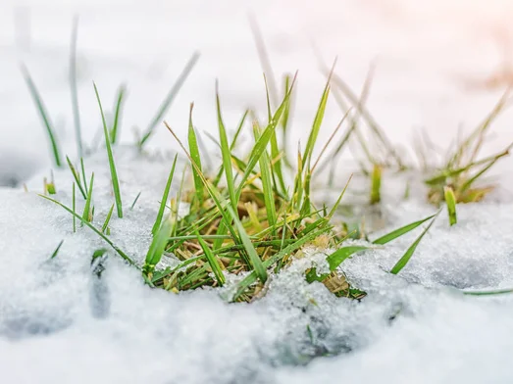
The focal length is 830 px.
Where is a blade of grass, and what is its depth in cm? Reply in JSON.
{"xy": [75, 87], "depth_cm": 44.0}
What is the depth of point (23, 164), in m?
0.482
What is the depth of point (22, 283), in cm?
33.6
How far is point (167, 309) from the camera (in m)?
0.333
